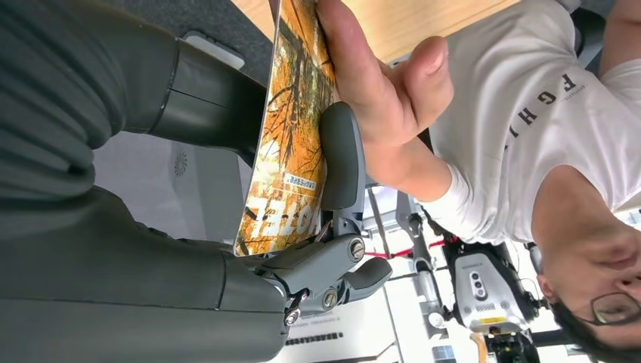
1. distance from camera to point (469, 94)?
~64.7 cm.
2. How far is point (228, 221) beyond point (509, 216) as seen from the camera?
~65.8 cm.
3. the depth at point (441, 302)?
~140.4 cm.
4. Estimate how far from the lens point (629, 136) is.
~52.6 cm.
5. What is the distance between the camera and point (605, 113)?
~53.8 cm.
